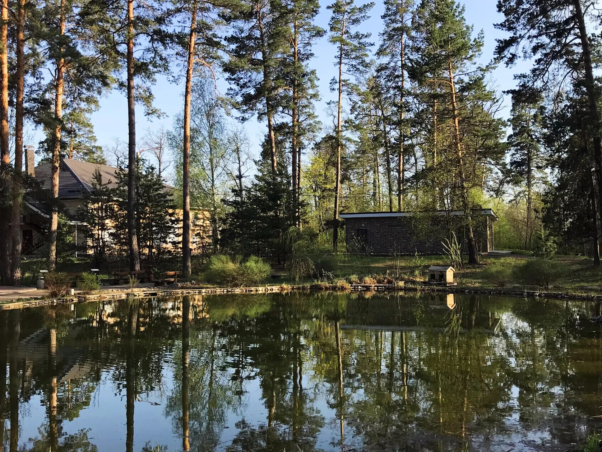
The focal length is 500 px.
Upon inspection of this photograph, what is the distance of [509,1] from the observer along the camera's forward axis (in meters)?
19.0

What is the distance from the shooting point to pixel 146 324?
11.9m

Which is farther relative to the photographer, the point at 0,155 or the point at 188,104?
the point at 188,104

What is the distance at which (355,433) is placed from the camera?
5.09 metres

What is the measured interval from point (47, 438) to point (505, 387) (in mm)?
5310

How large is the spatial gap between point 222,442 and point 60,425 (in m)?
1.88

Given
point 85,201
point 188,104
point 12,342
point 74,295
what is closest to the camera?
point 12,342

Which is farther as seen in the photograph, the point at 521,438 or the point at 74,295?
the point at 74,295

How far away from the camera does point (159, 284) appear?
19.3 m

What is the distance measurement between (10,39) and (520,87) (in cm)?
1831

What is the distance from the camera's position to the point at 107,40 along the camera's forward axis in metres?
19.2

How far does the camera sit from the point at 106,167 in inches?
1382

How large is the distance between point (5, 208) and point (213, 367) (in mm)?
13026

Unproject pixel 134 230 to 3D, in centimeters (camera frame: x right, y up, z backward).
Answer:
(-636, -17, -2001)

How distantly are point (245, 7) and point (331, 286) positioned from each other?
11164 millimetres

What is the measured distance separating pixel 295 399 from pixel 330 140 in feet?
71.0

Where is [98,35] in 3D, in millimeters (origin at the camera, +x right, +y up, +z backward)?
(-7478, 7080, -19332)

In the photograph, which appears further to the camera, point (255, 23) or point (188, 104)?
point (255, 23)

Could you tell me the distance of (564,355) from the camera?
809 centimetres

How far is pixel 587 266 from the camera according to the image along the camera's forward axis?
1837cm

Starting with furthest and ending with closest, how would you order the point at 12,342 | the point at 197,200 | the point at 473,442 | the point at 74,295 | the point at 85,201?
the point at 197,200
the point at 85,201
the point at 74,295
the point at 12,342
the point at 473,442

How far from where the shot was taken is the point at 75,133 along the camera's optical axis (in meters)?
22.7

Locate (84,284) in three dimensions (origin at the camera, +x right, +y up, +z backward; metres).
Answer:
(-6.81, -1.84, -16.60)
